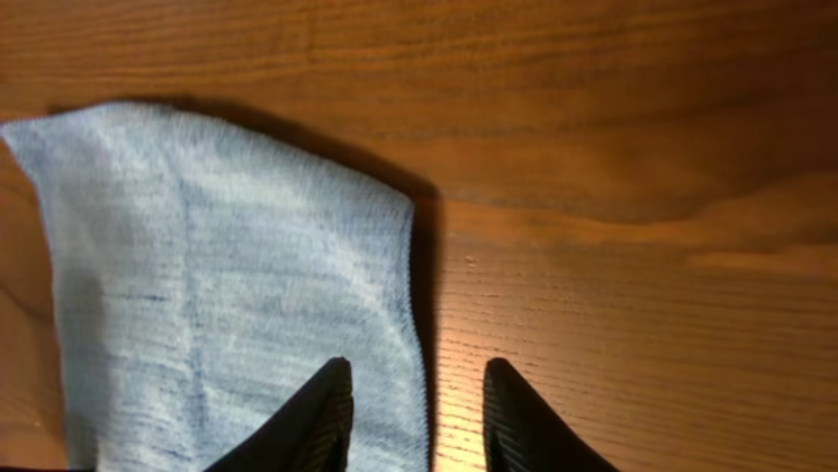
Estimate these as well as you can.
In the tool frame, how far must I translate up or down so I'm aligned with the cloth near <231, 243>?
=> 3.1 centimeters down
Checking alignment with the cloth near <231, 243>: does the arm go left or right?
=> Left
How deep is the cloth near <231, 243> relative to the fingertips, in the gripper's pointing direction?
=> Roughly 13.9 centimeters
